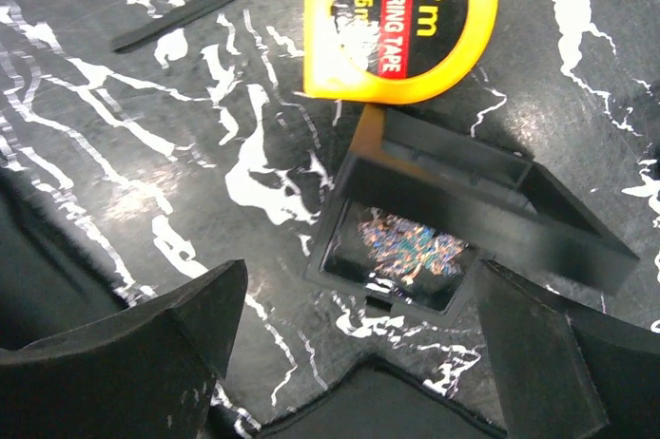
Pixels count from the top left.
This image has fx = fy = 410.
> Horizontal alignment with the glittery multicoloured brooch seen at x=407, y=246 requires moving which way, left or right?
Right!
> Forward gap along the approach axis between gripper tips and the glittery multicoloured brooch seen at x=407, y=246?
Something like 0.012 m.
